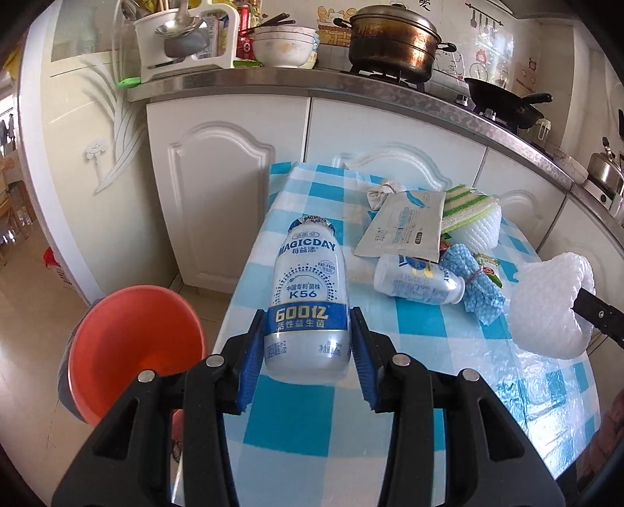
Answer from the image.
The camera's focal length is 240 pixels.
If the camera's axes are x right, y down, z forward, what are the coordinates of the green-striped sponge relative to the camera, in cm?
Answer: (21.2, -6.6, 26.1)
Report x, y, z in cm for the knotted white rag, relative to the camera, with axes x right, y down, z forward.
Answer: (11.0, -9.3, 34.6)
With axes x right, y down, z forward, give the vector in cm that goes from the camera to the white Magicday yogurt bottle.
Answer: (0.0, 1.7, 10.5)
